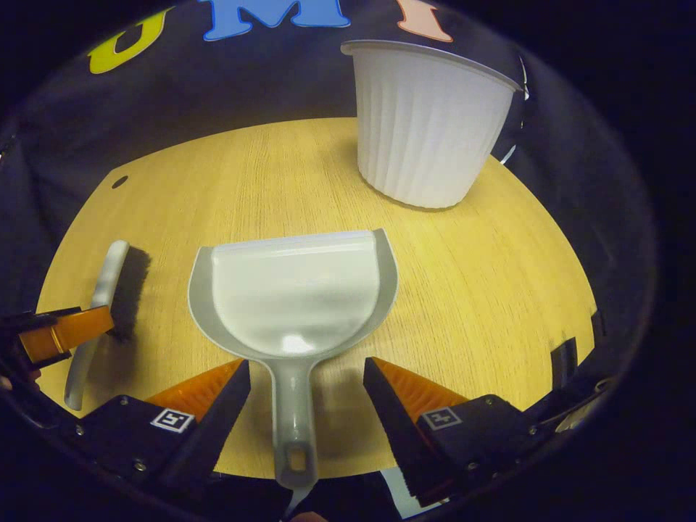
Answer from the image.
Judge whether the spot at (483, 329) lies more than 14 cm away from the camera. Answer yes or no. yes
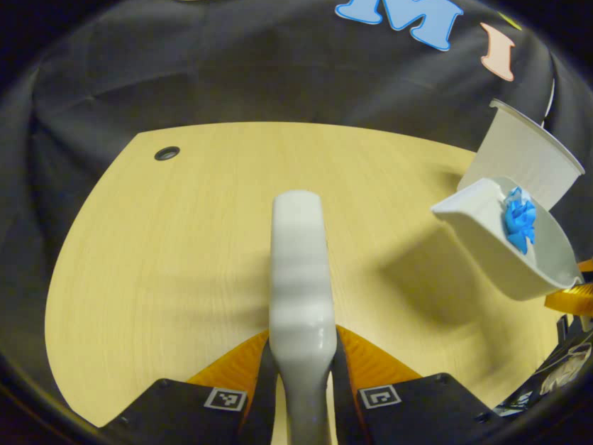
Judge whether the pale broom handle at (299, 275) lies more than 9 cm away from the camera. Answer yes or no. yes
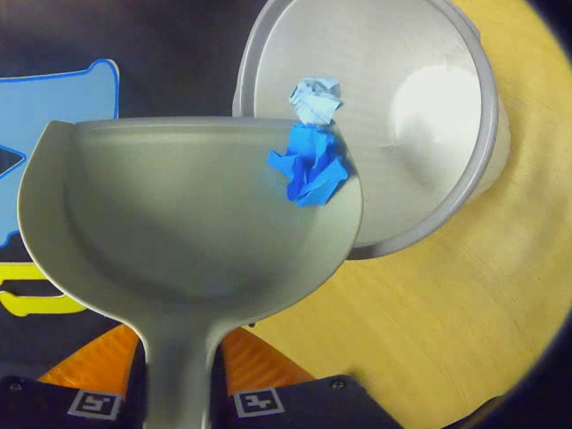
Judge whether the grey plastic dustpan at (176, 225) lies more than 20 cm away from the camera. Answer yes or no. no
